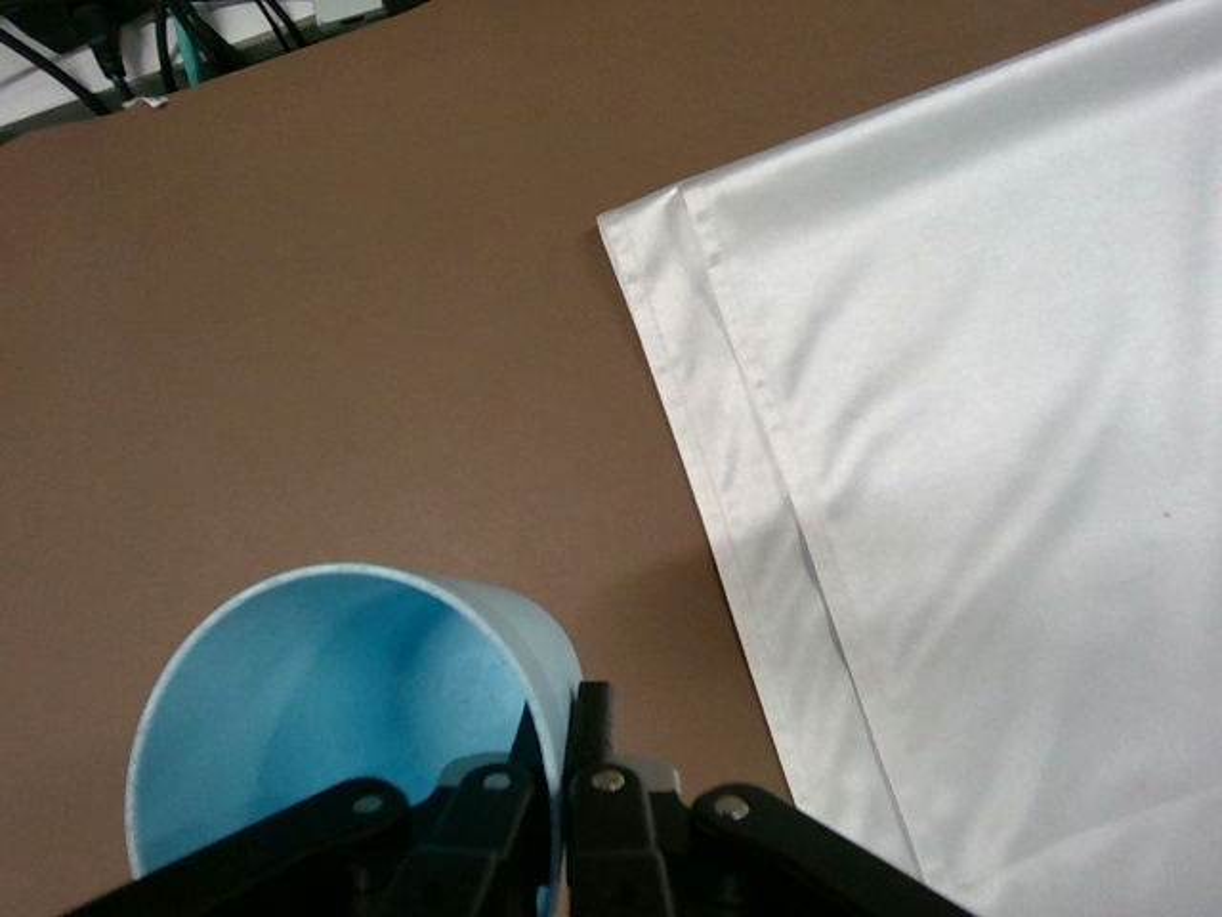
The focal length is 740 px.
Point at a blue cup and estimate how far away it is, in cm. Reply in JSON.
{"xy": [337, 673], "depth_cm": 17.4}
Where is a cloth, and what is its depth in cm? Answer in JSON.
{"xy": [930, 319], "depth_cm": 35.5}
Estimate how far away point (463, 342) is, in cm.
37.6
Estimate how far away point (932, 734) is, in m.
0.334
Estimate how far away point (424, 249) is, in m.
0.383
